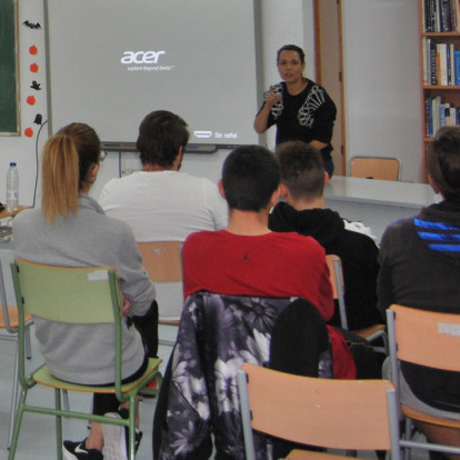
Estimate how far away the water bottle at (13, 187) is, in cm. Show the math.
Opposite edges: (12, 162), (12, 212)
Real size ~ 30.2 cm
Size in the image = 212 - 162 = 50 px
Focal length ~ 890 px
Distance = focal length * real size / size in the image = 890 * 30.2 / 50 = 537.6 cm
